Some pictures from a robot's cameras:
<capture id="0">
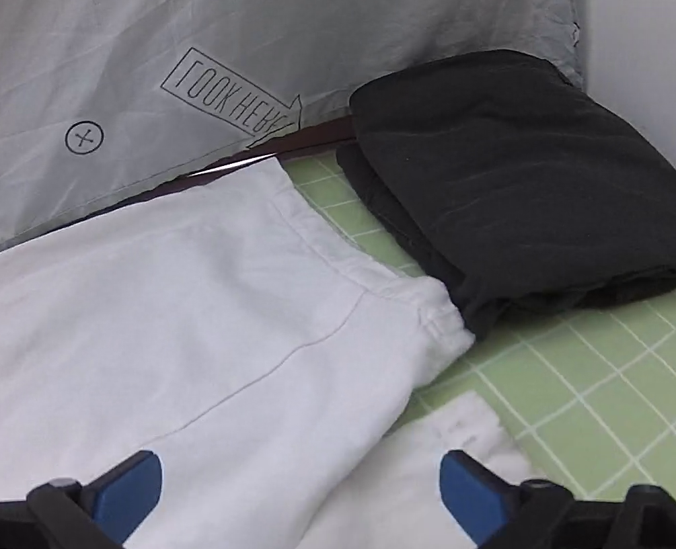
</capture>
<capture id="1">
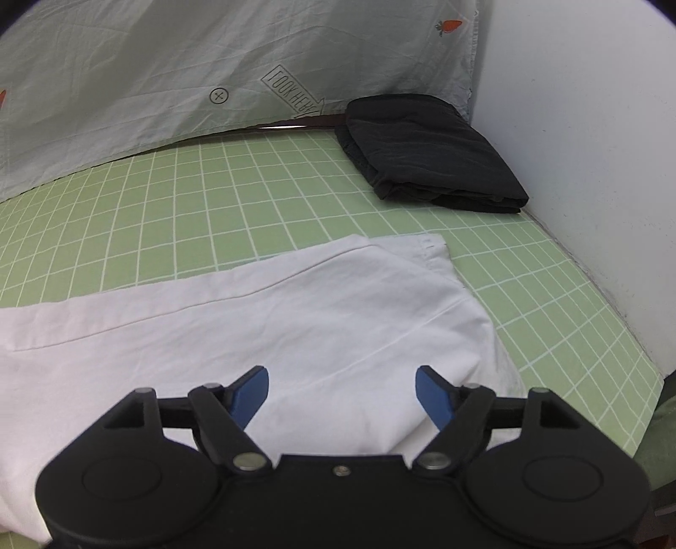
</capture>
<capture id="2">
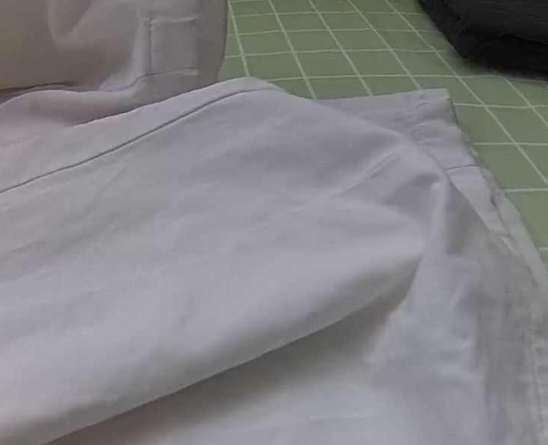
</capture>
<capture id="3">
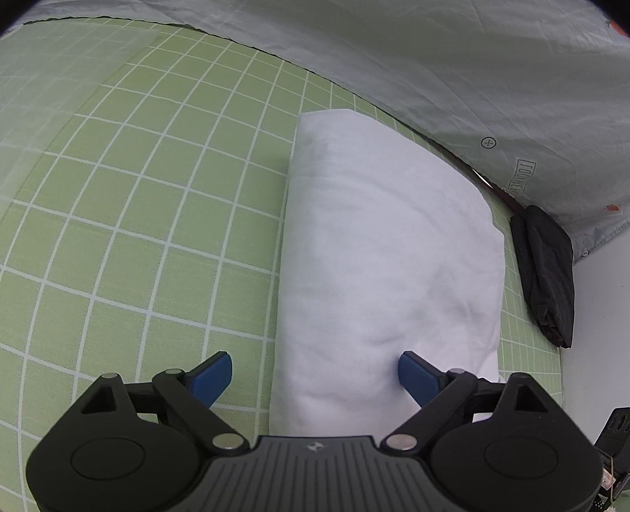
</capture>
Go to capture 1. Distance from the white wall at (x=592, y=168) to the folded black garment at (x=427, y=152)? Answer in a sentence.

The Euclidean distance from the folded black garment at (x=427, y=152) to the white wall at (x=592, y=168) measures 25.5 cm.

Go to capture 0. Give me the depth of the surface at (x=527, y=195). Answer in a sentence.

Measured from the camera, the surface at (x=527, y=195) is 31.1 cm away.

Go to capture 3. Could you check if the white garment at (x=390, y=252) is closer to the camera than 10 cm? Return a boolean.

false

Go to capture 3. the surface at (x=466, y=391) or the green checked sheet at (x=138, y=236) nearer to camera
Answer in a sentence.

In the depth comparison of the surface at (x=466, y=391) and the green checked sheet at (x=138, y=236), the closer one is the surface at (x=466, y=391).

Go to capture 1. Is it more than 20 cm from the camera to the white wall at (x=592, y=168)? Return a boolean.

true

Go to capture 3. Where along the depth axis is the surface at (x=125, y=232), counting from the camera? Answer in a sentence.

The z-distance from the camera to the surface at (x=125, y=232) is 15.3 cm.

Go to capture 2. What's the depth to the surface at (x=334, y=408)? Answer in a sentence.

Seen from the camera, the surface at (x=334, y=408) lies at a depth of 18.0 cm.

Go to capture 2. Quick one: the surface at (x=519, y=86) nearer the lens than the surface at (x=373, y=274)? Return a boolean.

false

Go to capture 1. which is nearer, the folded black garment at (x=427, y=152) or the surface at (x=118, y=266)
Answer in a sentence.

Of the folded black garment at (x=427, y=152) and the surface at (x=118, y=266), the camera is closer to the surface at (x=118, y=266).

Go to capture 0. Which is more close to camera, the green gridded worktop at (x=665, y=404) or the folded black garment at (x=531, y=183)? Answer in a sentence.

Of the green gridded worktop at (x=665, y=404) and the folded black garment at (x=531, y=183), the shallower in depth is the green gridded worktop.

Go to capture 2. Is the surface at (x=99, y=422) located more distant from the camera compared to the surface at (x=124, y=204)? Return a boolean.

false

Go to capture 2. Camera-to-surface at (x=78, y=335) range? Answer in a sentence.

The surface at (x=78, y=335) has a depth from the camera of 20.3 cm.

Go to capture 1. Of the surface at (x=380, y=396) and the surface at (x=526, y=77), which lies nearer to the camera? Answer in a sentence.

When the surface at (x=380, y=396) and the surface at (x=526, y=77) are compared by distance to the camera, the closer is the surface at (x=380, y=396).

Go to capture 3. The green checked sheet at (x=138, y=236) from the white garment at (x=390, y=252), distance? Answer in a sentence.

Going straight from the green checked sheet at (x=138, y=236) to the white garment at (x=390, y=252) covers 15.0 cm.

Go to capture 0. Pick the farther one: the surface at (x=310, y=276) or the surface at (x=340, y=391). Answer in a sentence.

From the camera's viewpoint, the farther of the surface at (x=310, y=276) and the surface at (x=340, y=391) is the surface at (x=310, y=276).

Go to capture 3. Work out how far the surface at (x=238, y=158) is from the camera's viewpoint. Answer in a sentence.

The z-distance from the camera to the surface at (x=238, y=158) is 21.4 cm.

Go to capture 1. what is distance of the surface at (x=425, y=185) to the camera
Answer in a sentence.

From the lens, the surface at (x=425, y=185) is about 36.7 cm away.

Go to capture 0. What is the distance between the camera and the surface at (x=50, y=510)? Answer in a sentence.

From the lens, the surface at (x=50, y=510) is about 6.8 cm away.

